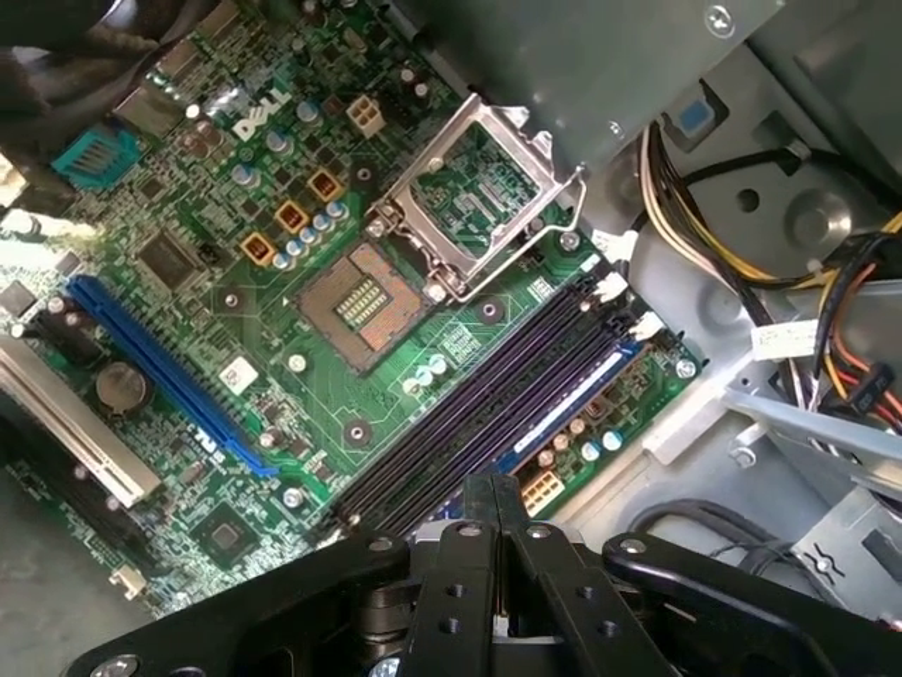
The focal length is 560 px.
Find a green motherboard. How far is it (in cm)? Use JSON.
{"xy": [324, 358], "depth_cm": 22.9}
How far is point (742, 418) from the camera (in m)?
0.245
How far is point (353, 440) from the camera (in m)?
0.231
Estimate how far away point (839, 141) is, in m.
0.232
